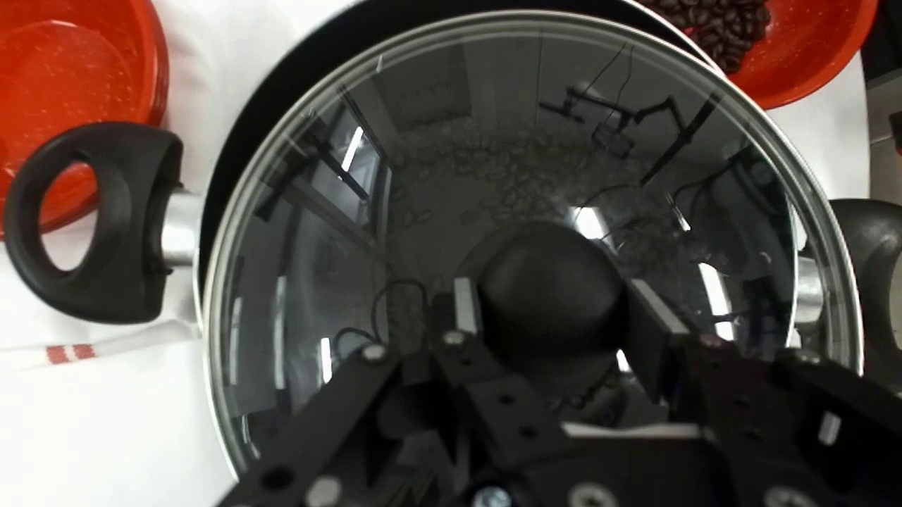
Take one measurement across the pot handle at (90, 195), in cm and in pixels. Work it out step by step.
True size ≈ 8.2 cm
Opposite edges: (79, 318), (98, 122)
Apparent size = √((98 − 79)² + (318 − 122)²) = 197 px
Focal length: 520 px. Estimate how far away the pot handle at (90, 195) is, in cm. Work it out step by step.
Distance from the camera = focal length × true size ÷ apparent size = 520 × 8.2 ÷ 197 = 21.6 cm
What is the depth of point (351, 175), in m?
0.224
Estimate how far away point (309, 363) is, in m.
0.209
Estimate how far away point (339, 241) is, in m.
0.219
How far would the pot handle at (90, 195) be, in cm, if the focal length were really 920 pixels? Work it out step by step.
Distance from the camera = focal length × true size ÷ apparent size = 920 × 8.2 ÷ 197 = 38.3 cm
